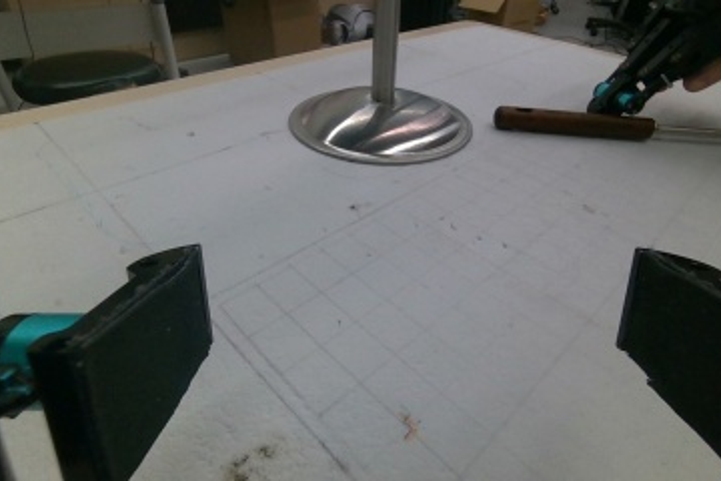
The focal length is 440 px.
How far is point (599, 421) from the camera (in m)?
0.158
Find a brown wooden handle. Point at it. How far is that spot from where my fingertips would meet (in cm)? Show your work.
Where the fingertips would meet: pixel (407, 269), depth ≈ 11.4 cm
Brown wooden handle: pixel (559, 123), depth ≈ 36.3 cm
Forward = object depth − fingertip depth = 36.3 − 11.4 = 24.9 cm
Right of the fingertips ≈ 14.9 cm
Down from the fingertips ≈ -10.6 cm
Distance = √(forward² + right² + down²) = √(24.9² + 14.9² + (-10.6)²) = 30.9 cm
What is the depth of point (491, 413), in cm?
15.9
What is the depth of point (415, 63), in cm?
52.3
